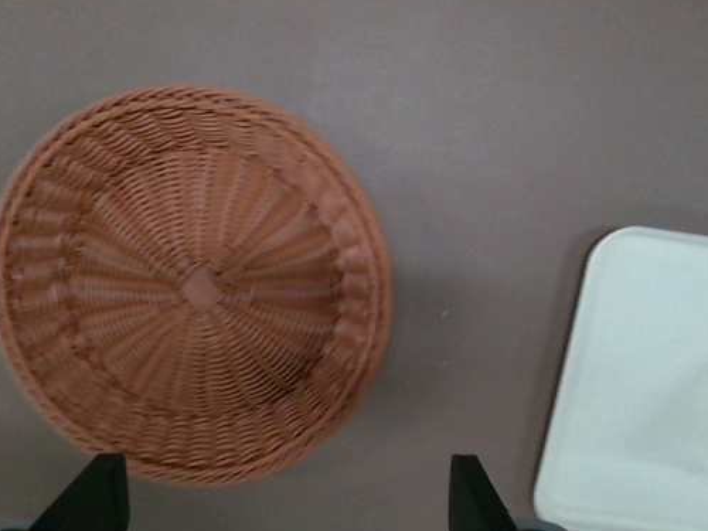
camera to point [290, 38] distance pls about 416 mm
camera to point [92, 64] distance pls about 416 mm
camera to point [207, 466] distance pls about 413 mm
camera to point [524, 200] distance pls about 437 mm
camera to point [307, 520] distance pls about 477 mm
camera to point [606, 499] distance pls about 475 mm
